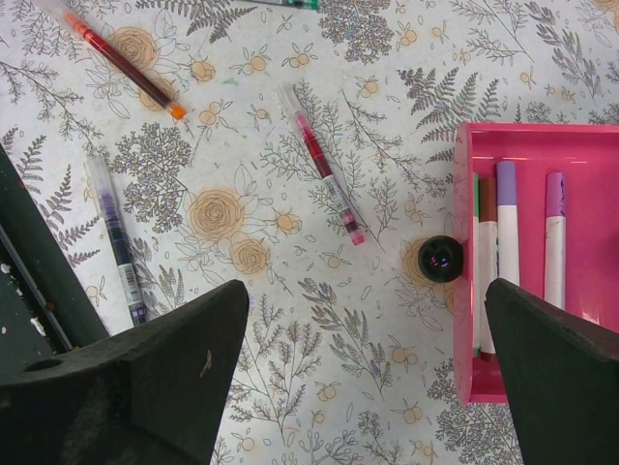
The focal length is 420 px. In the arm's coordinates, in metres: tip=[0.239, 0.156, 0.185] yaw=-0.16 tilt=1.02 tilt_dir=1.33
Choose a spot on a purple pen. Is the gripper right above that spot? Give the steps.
Purple pen: at (98, 170)
Spot straight below the gripper: (338, 292)
Offset right in the picture ≈ -0.178 m
Offset up in the picture ≈ 0.089 m
Picture right, in the arm's axes = (cos(yaw), sin(yaw)) = (cos(-0.16), sin(-0.16)) = (0.987, -0.159)
Picture up, in the arm's axes = (-sin(yaw), cos(yaw)) = (0.159, 0.987)
Move = offset right × picture right + offset up × picture up = -0.178 × (0.987, -0.159) + 0.089 × (0.159, 0.987) = (-0.162, 0.116) m
New position = tip + move = (0.239, 0.156) + (-0.162, 0.116) = (0.077, 0.272) m
Length of the move = √((-0.162)² + 0.116²) = 0.199 m
Lined up (within 0.02 m)? 0.199 ≥ 0.02, so no
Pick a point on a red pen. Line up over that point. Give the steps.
Red pen: at (291, 107)
Spot straight below the gripper: (338, 292)
Offset right in the picture ≈ -0.040 m
Offset up in the picture ≈ 0.146 m
Picture right, in the arm's axes = (cos(yaw), sin(yaw)) = (cos(-0.16), sin(-0.16)) = (0.987, -0.159)
Picture up, in the arm's axes = (-sin(yaw), cos(yaw)) = (0.159, 0.987)
Move = offset right × picture right + offset up × picture up = -0.040 × (0.987, -0.159) + 0.146 × (0.159, 0.987) = (-0.016, 0.150) m
New position = tip + move = (0.239, 0.156) + (-0.016, 0.150) = (0.223, 0.306) m
Length of the move = √((-0.016)² + 0.150²) = 0.151 m
Lined up already (within 0.02 m)? 0.151 ≥ 0.02, so no
